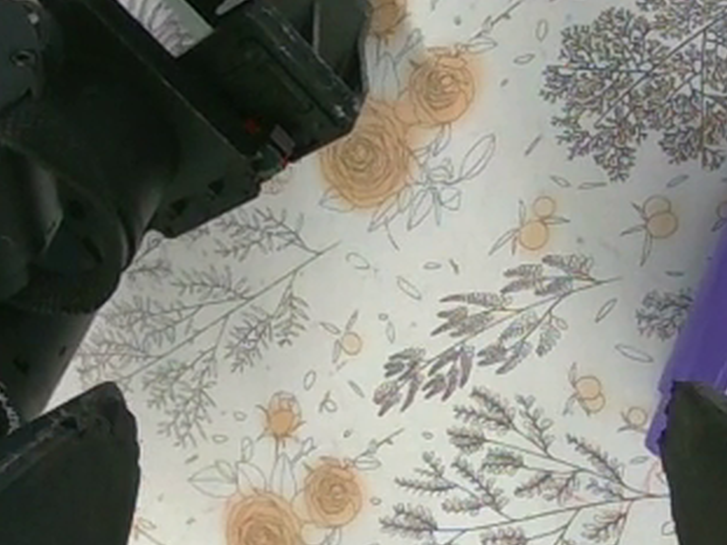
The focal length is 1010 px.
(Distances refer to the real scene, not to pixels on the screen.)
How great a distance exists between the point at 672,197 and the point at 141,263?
237 millimetres

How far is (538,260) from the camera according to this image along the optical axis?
0.38 metres

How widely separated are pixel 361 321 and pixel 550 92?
0.12 metres

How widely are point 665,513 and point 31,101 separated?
0.26 metres

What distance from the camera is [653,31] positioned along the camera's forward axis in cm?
35.1

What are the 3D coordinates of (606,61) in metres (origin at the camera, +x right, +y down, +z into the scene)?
(0.088, -0.075, 0.360)

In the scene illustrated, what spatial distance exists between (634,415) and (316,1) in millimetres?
185

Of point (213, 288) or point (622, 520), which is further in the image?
point (213, 288)

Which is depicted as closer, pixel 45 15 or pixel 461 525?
pixel 45 15

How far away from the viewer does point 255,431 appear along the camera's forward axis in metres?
0.44

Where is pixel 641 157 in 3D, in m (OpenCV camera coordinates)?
(0.099, -0.041, 0.356)

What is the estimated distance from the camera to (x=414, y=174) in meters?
0.40

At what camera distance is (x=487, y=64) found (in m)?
0.38

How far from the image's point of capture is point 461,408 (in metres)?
0.39

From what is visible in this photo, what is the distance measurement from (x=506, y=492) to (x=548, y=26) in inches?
6.93

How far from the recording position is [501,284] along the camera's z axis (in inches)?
15.09

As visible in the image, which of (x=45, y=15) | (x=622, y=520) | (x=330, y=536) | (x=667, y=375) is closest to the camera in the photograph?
(x=45, y=15)

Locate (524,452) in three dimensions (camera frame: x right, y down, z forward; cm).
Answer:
(6.2, 6.9, 38.3)

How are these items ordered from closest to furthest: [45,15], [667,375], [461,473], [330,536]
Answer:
[45,15] < [667,375] < [461,473] < [330,536]

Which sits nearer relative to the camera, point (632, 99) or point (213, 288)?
point (632, 99)

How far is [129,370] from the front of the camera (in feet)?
1.54

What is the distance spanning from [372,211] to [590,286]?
93mm

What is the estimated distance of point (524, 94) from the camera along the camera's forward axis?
37.4cm
